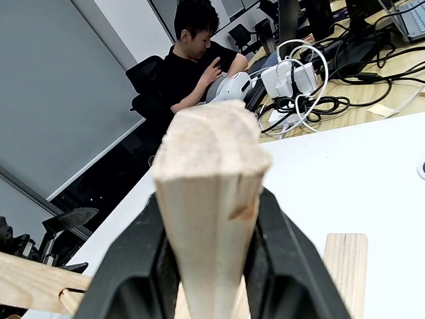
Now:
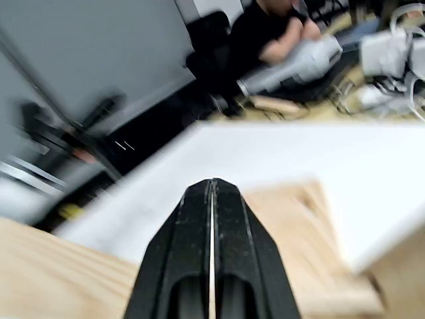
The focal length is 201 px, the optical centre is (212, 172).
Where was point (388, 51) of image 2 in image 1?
[278, 77]
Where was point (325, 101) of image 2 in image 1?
hidden
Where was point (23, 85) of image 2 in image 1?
out of view
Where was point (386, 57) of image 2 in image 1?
[279, 82]
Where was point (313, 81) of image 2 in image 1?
hidden
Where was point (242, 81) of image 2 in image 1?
hidden
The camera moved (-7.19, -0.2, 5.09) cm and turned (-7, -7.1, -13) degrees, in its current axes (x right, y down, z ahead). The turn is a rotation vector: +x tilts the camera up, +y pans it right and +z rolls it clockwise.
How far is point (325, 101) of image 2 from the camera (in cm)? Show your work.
In image 1: hidden, so can't triangulate
Depth by eye ≈ 50.0 cm
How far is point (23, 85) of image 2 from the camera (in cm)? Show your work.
In image 1: out of view, so can't triangulate
Depth by eye ≈ 106.4 cm
